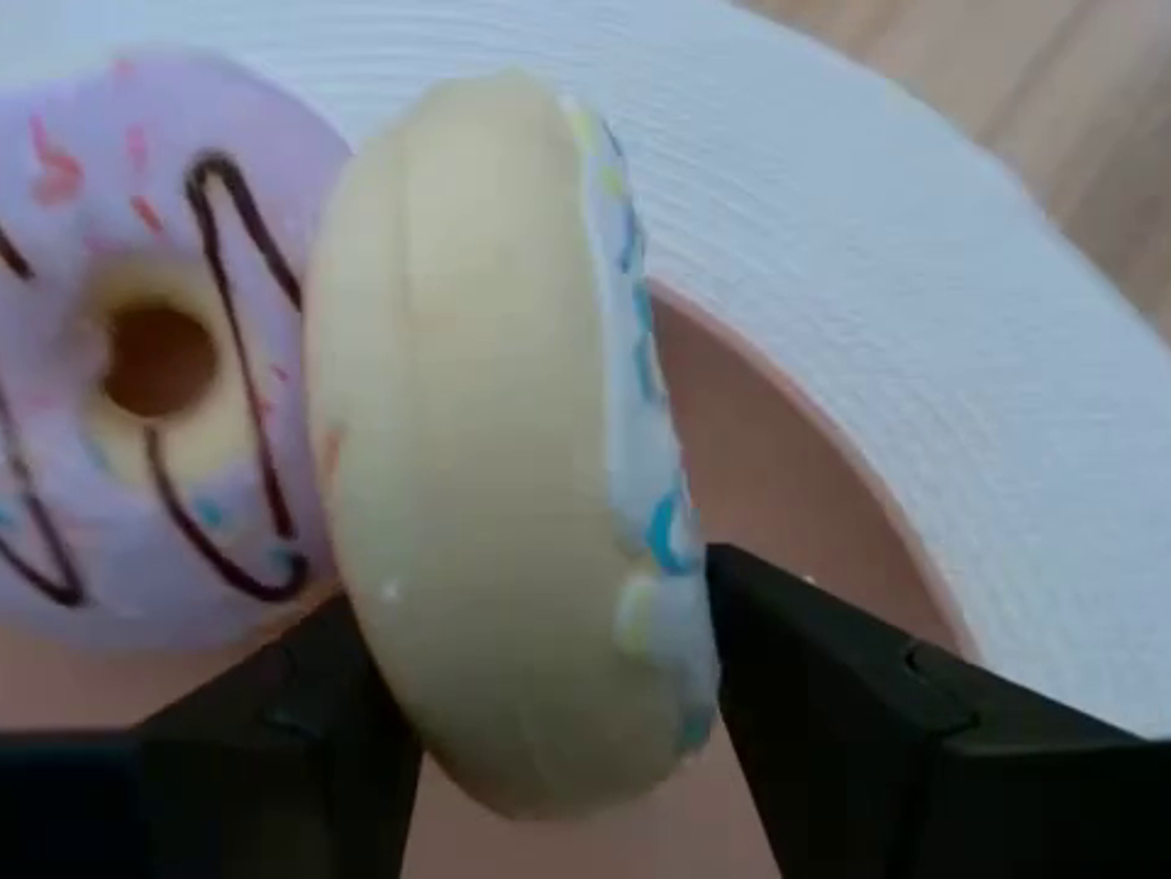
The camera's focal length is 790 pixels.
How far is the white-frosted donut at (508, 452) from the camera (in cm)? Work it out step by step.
Real size: about 3.3 cm
Edge pixels: (323, 488), (672, 415)
Size in pixels = sqrt((672 - 323)^2 + (488 - 415)^2) = 357 px
Depth = focal length * real size / size in pixels = 790 * 3.3 / 357 = 7.3 cm
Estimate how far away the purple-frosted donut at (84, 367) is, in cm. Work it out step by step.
Real size: about 7.0 cm
Edge pixels: (66, 642), (88, 73)
Size in pixels = sqrt((88 - 66)^2 + (642 - 73)^2) = 569 px
Depth = focal length * real size / size in pixels = 790 * 7.0 / 569 = 9.7 cm
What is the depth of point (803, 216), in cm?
16.8
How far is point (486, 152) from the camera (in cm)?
7.3
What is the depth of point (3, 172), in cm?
9.0
